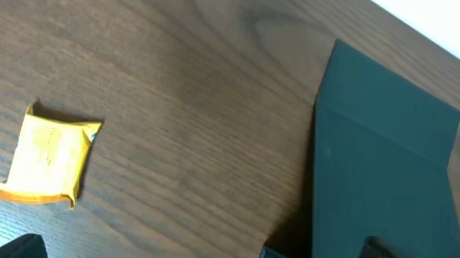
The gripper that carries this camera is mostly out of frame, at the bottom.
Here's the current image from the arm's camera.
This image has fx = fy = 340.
Q1. How far in the gripper's pointing direction does the yellow packet lie beyond the fingertips? (Unit: millimeters)
A1. 170mm

Q2. How far across, left or right, is the yellow packet from the jaws? (Unit: millimeters)
A2. Left: 116mm

